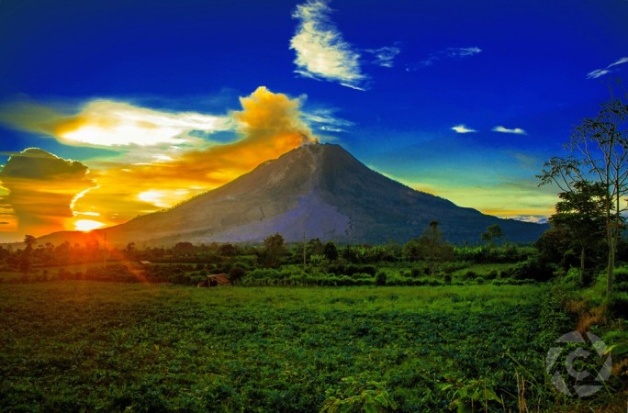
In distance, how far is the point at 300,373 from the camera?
10008 millimetres

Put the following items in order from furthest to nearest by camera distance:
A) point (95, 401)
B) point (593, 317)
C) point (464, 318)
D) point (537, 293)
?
point (537, 293), point (464, 318), point (593, 317), point (95, 401)

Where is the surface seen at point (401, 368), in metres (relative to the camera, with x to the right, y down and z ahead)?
(2.18, 4.03, 10.55)

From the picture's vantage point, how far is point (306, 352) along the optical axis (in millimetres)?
12281

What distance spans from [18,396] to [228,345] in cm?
605

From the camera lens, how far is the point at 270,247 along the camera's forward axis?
56.6m

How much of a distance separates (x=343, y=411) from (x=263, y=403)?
485 centimetres

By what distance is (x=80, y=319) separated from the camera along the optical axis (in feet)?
59.8

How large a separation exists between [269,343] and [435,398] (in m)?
6.93

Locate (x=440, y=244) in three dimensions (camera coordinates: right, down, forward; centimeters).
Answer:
(1502, 453, 5047)

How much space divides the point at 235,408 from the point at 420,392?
12.1ft

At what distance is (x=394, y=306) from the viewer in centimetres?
2311

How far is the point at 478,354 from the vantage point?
11.4m

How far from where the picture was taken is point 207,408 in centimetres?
779

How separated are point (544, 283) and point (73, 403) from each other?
33425mm

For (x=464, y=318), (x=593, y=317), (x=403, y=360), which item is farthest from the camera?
(x=464, y=318)

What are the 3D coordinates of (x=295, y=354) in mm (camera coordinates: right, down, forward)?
(-533, 4201, 12016)

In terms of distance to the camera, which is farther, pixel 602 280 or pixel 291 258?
pixel 291 258

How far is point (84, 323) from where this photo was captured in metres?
17.4

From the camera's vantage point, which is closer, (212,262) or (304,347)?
(304,347)

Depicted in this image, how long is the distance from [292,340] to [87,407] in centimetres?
742

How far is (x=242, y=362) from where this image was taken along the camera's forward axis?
36.4ft

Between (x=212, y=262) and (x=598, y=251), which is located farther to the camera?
(x=212, y=262)
